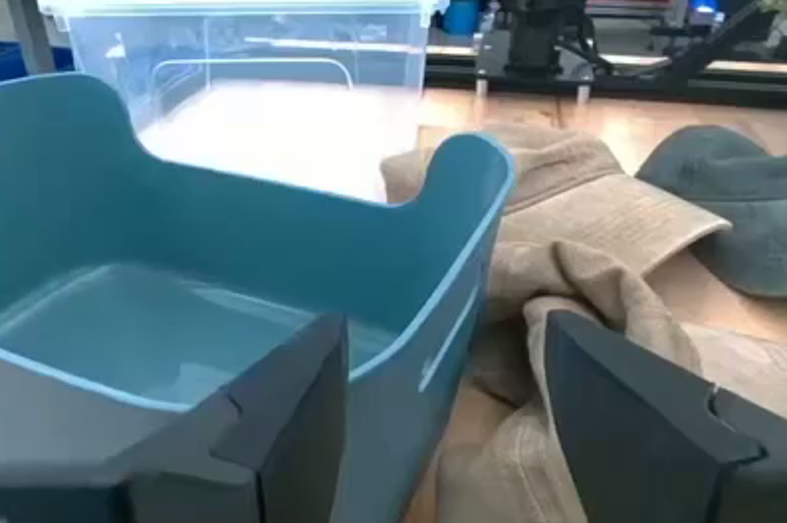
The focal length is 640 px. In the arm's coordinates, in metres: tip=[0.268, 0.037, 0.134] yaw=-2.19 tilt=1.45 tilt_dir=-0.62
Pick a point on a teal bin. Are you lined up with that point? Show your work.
Teal bin: at (50, 284)
Going straight down, the gripper lands: below the image
Gap right in the image ≈ -0.202 m
Gap up in the image ≈ 0.220 m
Image right, in the arm's axes = (cos(yaw), sin(yaw)) = (cos(-2.19), sin(-2.19)) = (-0.580, -0.814)
Image up, in the arm's axes = (-sin(yaw), cos(yaw)) = (0.814, -0.580)
Move = gap right × image right + gap up × image up = -0.202 × (-0.580, -0.814) + 0.220 × (0.814, -0.580) = (0.296, 0.037) m
Target = tip + move = (0.268, 0.037) + (0.296, 0.037) = (0.564, 0.074) m
Length of the move = √(0.296² + 0.037²) = 0.298 m
Lined up (within 0.02 m)? 0.298 ≥ 0.02, so no
